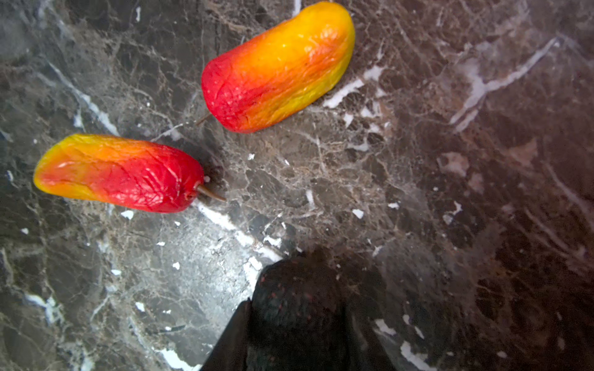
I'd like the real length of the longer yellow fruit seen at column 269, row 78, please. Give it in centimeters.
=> 7.6 centimeters
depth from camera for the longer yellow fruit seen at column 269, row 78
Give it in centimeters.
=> 9.9 centimeters
